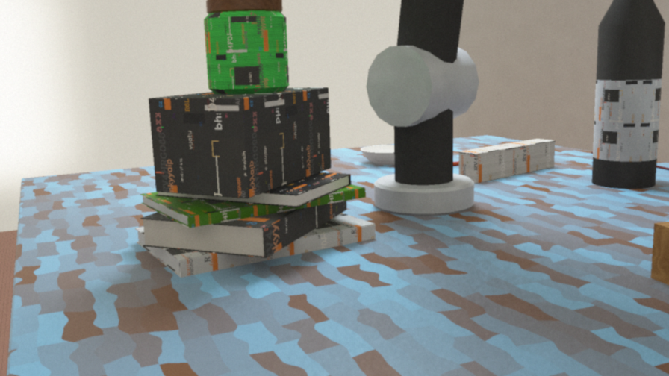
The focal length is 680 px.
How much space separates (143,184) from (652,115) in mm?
796

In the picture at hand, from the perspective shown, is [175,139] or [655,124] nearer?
[175,139]

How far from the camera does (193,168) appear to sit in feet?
2.19

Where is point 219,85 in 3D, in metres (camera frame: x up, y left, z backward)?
(0.105, 0.118, -0.693)

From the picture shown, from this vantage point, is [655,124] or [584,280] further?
[655,124]

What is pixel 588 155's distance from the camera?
1285mm

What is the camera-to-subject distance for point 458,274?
2.050 ft

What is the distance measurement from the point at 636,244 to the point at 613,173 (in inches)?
11.91

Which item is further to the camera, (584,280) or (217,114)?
(217,114)

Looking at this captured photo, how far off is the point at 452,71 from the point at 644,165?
34.0 centimetres

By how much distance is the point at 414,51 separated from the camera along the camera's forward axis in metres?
0.81

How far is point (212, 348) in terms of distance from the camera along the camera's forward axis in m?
0.48

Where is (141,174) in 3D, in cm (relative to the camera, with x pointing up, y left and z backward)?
(2.5, 35.4, -123.7)

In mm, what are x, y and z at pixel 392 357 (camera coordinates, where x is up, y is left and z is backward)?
(-115, -39, -458)

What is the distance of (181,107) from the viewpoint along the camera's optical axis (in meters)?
0.66

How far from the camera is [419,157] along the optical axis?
86.1 centimetres

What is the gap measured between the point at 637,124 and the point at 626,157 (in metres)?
0.05

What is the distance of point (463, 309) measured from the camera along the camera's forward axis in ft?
1.76

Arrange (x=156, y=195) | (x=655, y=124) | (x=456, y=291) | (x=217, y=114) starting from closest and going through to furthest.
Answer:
(x=456, y=291) → (x=217, y=114) → (x=156, y=195) → (x=655, y=124)

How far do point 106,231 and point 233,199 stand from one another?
0.22 m

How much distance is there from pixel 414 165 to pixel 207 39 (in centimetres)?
31.4

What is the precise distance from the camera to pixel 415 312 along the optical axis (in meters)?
0.54

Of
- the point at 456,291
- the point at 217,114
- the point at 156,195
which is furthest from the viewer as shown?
the point at 156,195
